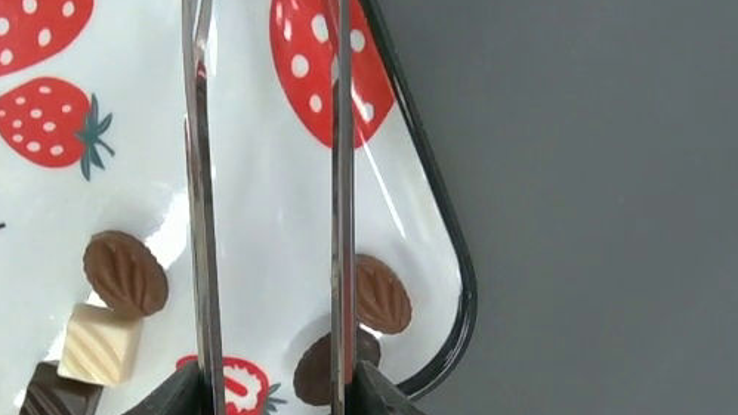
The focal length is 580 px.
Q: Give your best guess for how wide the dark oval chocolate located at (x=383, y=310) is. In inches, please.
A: Around 0.8 inches, I'd say.
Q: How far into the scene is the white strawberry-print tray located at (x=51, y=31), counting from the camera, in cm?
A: Its depth is about 20.5 centimeters.
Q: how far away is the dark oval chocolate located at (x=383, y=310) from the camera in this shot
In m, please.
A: Approximately 0.223 meters.
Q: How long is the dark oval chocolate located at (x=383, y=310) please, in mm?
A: It comes to about 27 millimeters.
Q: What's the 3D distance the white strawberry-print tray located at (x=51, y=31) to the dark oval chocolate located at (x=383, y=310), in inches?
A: 6.2 inches or so.
